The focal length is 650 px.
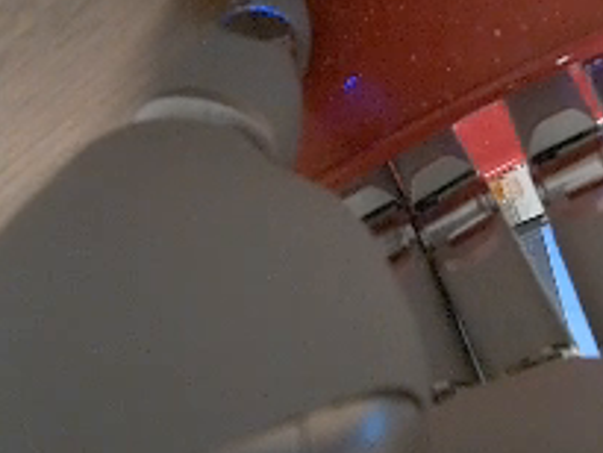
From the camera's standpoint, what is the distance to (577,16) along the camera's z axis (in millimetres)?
110

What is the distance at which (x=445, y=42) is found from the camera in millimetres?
115

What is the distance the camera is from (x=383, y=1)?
12.3cm

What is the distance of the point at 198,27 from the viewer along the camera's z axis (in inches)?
6.73

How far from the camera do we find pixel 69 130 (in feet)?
0.659

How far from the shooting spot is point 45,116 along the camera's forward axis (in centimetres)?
18.7

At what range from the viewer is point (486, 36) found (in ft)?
0.370

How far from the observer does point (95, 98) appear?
0.618 ft
